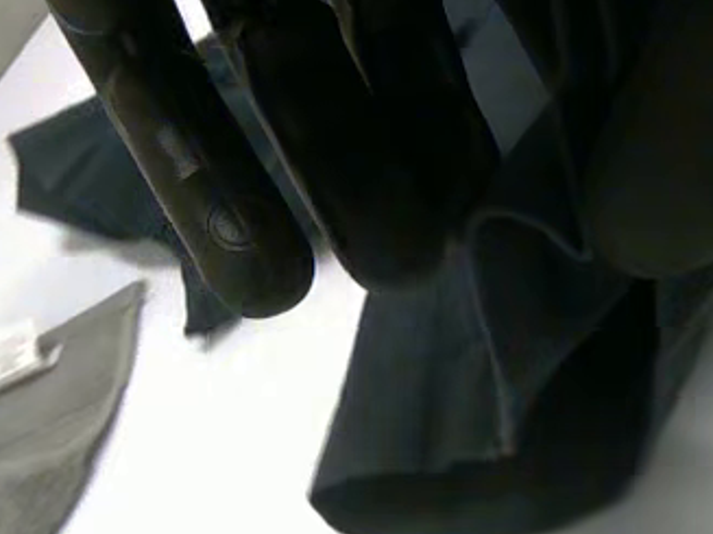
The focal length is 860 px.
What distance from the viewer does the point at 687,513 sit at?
219 millimetres

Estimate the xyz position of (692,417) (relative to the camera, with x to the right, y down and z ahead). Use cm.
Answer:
(9.6, 4.3, 23.3)

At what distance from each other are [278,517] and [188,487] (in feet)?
0.184

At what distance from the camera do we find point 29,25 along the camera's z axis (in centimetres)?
85.4

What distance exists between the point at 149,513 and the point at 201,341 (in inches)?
3.11

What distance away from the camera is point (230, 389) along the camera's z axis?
37.0 centimetres

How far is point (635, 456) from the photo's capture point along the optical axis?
0.235 m

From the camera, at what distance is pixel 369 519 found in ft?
0.912

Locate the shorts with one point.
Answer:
(509, 402)

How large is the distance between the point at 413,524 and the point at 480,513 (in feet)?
0.083

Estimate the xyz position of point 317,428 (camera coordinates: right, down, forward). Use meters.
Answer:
(-0.014, 0.061, 0.325)

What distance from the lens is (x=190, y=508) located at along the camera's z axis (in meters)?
0.347

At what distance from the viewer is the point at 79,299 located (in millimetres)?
495

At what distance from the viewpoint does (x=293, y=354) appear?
1.169 feet

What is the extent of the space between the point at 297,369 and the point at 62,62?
0.492m
